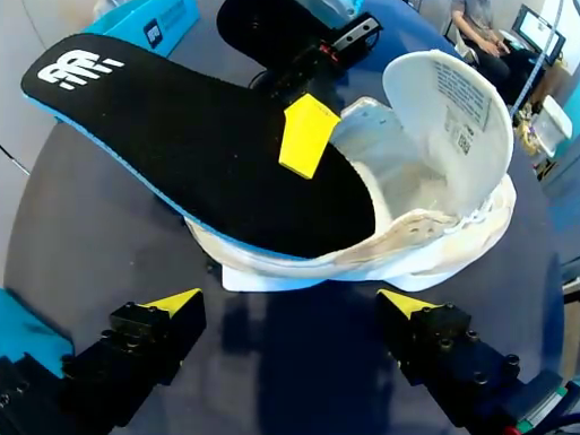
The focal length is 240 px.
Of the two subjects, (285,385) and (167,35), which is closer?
(285,385)

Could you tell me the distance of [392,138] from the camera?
0.460 ft

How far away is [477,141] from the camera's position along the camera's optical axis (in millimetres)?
81

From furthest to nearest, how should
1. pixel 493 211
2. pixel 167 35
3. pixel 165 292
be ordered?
pixel 167 35
pixel 165 292
pixel 493 211

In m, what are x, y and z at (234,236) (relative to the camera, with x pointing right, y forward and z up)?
(-0.022, 0.095, -0.008)

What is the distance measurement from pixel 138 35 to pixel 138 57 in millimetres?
348

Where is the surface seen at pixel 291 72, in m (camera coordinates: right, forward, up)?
(0.001, 0.153, 0.106)

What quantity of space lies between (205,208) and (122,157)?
40mm

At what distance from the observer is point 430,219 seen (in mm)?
96

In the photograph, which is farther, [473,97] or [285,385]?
[285,385]

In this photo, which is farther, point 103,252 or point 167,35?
point 167,35

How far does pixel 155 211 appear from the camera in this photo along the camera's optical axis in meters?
0.226

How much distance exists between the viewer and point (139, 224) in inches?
8.73

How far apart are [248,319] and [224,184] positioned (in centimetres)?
13.2

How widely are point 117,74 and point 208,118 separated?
5.2cm

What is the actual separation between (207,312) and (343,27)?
0.246 m

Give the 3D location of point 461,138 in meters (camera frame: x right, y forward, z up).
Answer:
(0.087, 0.093, 0.038)

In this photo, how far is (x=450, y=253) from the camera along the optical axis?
14.1 centimetres

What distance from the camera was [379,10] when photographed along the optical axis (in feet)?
1.406

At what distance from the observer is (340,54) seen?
0.447 ft

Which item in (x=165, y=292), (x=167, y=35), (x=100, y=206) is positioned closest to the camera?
(x=165, y=292)

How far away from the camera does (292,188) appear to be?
11.8 cm

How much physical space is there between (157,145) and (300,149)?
0.068 m
